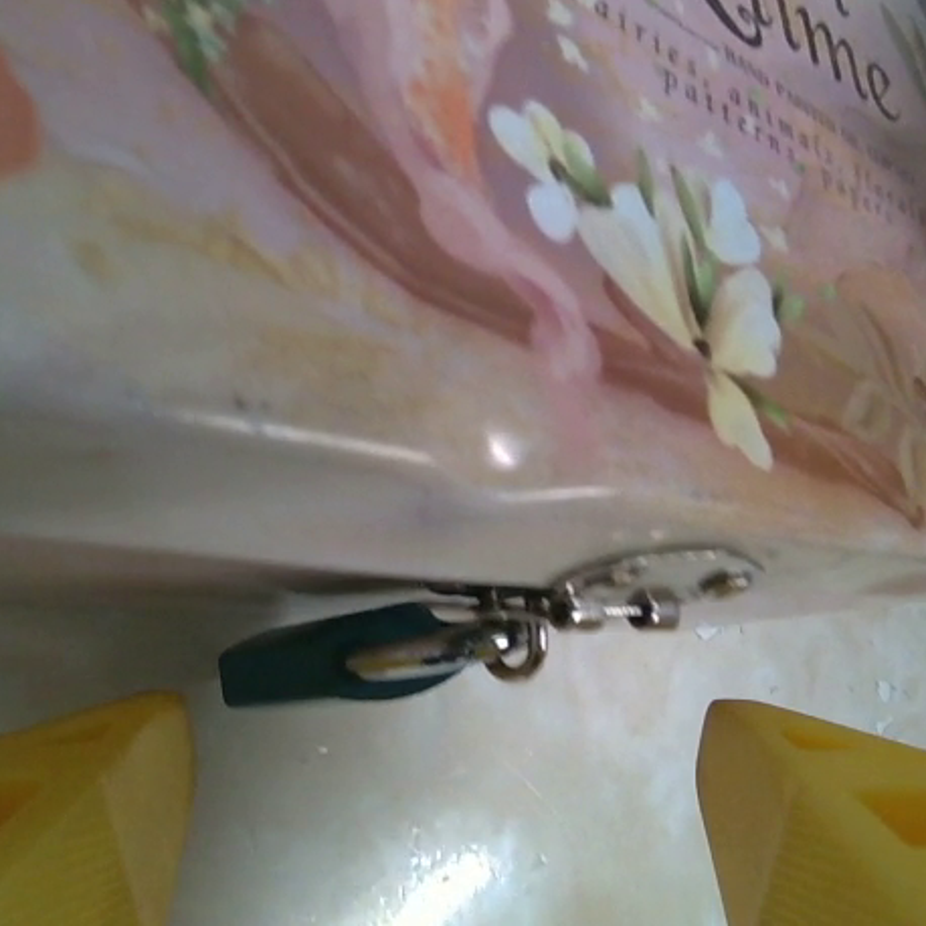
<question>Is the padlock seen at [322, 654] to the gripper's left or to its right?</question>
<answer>Left.</answer>
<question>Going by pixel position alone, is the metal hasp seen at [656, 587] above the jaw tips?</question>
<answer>Yes.</answer>
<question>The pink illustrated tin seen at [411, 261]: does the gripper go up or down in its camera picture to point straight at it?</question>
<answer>Up.</answer>
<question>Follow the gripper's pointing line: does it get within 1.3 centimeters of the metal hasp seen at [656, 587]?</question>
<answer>No.</answer>
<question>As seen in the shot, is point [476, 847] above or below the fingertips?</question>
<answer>Below.</answer>
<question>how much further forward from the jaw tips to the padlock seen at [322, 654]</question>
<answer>0.7 centimeters.</answer>
